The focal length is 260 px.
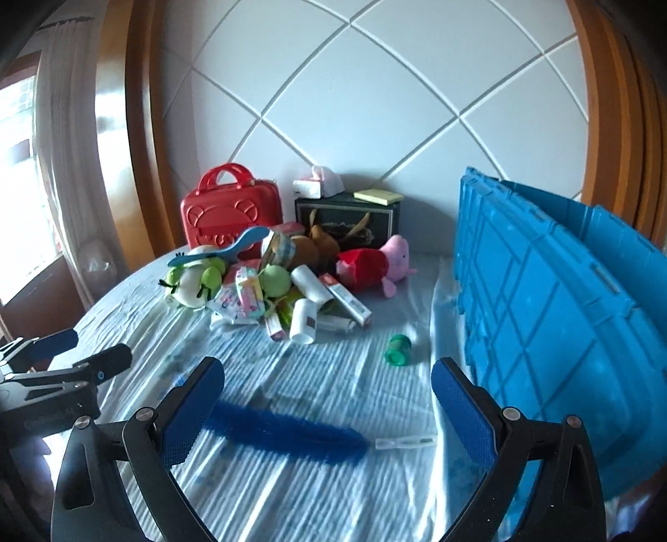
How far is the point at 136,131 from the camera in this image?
65.8cm

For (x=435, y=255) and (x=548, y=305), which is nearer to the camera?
(x=548, y=305)

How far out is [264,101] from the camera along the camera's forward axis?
0.637 metres

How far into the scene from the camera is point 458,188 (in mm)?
636

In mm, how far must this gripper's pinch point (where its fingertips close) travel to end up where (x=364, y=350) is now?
340

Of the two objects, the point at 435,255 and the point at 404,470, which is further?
the point at 435,255

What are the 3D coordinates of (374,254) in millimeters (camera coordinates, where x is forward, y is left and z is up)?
(572, -102, 68)

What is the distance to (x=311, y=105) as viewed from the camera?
620 millimetres

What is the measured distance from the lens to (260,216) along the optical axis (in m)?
0.643

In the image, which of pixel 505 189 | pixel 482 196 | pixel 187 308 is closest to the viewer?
pixel 505 189

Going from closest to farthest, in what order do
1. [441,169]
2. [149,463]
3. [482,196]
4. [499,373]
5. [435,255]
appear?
[149,463]
[499,373]
[482,196]
[441,169]
[435,255]

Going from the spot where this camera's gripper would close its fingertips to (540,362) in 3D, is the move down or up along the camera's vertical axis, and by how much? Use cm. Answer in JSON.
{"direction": "down", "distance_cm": 2.0}

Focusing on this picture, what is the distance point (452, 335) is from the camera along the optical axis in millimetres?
460

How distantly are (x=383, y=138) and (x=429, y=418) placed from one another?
0.679 metres

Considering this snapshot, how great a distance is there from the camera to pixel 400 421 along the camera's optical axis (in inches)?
12.92

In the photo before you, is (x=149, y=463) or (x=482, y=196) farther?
(x=482, y=196)

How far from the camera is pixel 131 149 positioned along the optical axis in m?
0.680

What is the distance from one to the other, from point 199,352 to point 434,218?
2.324 feet

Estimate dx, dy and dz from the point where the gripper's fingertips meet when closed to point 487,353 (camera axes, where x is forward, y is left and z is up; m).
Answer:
(0.113, -0.176, -0.040)

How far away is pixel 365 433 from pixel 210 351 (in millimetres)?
327

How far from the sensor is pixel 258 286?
0.490m

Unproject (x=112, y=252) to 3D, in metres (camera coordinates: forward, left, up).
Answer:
(1.167, 1.345, 0.198)

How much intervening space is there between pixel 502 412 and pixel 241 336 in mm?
494

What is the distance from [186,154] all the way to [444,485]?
117.4cm

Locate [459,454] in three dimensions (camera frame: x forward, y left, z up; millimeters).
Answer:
(257, -175, -228)

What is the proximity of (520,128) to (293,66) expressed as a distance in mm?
683

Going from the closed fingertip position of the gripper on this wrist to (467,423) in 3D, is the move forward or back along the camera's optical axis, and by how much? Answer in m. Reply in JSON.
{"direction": "back", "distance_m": 0.058}
